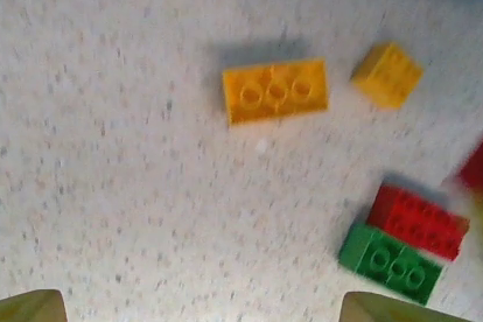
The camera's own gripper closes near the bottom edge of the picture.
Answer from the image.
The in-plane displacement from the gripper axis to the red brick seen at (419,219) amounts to 14.3 cm right and 10.4 cm down.
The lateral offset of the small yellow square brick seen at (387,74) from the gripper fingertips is 11.6 cm right.
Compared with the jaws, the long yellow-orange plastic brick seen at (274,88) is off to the right.
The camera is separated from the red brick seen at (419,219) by 29.7 cm.
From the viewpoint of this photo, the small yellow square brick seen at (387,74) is 28.3 cm away.
